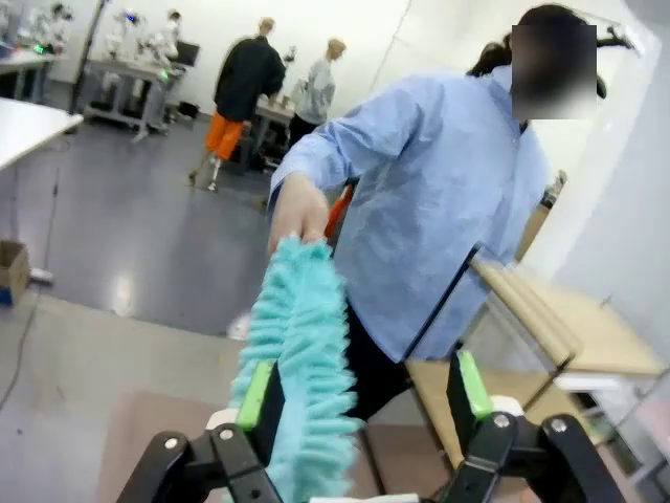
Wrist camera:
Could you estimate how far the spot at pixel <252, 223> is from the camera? Approx. 3.267 metres
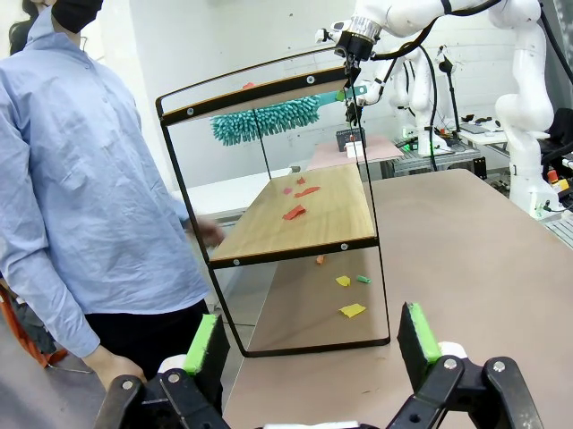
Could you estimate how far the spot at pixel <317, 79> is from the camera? Approx. 0.289 metres
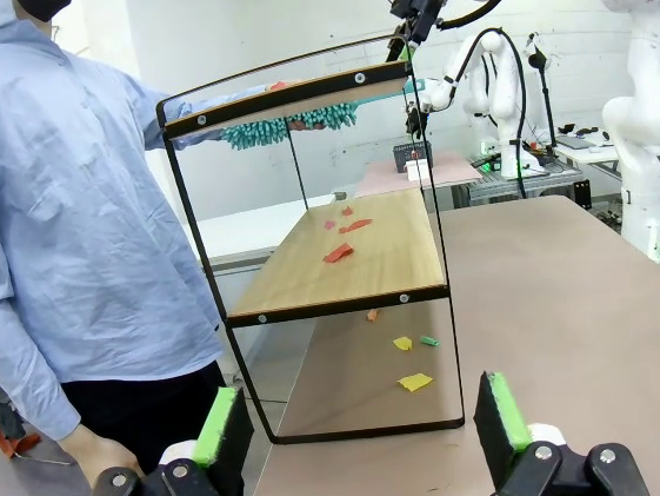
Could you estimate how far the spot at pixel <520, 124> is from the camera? Approx. 1.861 metres
